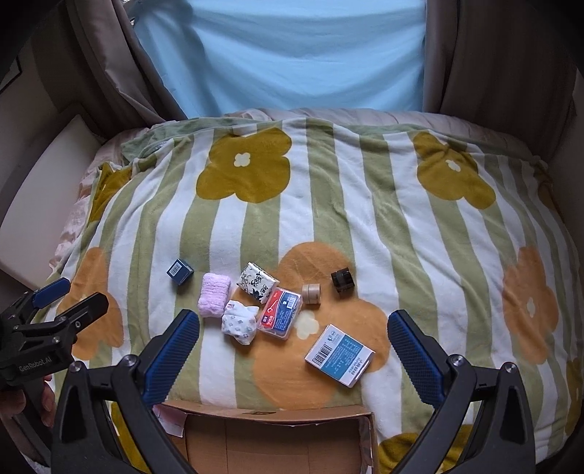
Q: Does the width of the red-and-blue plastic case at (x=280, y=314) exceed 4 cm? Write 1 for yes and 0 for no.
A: 1
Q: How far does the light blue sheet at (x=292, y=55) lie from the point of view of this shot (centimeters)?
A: 61.4 cm
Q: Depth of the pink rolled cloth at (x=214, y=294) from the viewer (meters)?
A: 0.369 m
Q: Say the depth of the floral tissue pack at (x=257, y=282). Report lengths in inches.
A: 14.7 in
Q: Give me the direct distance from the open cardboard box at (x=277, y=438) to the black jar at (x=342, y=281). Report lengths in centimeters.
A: 28.2 cm
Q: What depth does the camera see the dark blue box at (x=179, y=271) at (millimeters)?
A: 392 mm
